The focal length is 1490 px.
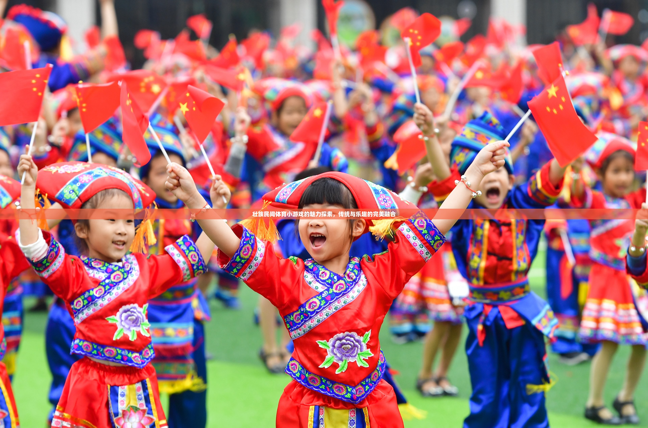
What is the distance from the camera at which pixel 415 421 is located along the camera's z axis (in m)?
8.31

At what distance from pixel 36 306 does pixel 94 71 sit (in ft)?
9.00

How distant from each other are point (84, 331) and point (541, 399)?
2319mm

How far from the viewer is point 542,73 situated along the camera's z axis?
665cm

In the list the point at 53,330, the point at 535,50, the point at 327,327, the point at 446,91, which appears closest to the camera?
the point at 327,327

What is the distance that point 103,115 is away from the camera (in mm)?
6555

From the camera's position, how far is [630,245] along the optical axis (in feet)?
19.4

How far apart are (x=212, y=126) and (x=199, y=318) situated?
159 cm

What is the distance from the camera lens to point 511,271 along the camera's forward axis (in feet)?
22.6

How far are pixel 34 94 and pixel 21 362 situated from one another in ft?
16.9

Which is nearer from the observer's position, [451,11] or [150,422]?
[150,422]

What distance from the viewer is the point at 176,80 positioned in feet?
28.3

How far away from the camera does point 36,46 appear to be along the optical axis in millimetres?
12750

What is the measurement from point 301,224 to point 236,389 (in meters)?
4.56

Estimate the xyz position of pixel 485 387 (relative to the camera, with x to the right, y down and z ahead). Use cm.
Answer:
(74, 80, 684)

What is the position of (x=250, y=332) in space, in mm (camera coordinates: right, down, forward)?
(-610, 985, 12375)

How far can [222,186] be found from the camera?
16.8 ft

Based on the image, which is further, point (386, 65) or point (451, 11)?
point (451, 11)

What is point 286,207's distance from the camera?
5102mm

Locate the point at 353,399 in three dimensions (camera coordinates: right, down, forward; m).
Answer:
(0.10, 0.61, 4.90)

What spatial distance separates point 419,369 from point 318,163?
7.09 feet

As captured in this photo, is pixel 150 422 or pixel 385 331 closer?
pixel 150 422

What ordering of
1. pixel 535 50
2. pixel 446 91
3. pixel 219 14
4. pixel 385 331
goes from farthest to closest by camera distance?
pixel 219 14, pixel 446 91, pixel 385 331, pixel 535 50
